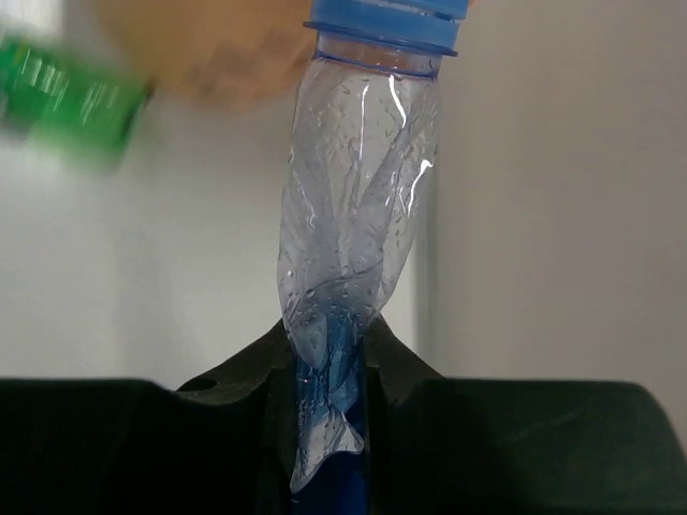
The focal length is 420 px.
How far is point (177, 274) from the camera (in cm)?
38.2
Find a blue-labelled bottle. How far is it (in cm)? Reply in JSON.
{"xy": [363, 147], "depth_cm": 9.8}
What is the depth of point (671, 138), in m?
0.36
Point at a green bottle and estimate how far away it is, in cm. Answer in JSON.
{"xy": [54, 93], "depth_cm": 28.1}
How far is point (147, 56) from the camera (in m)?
0.31
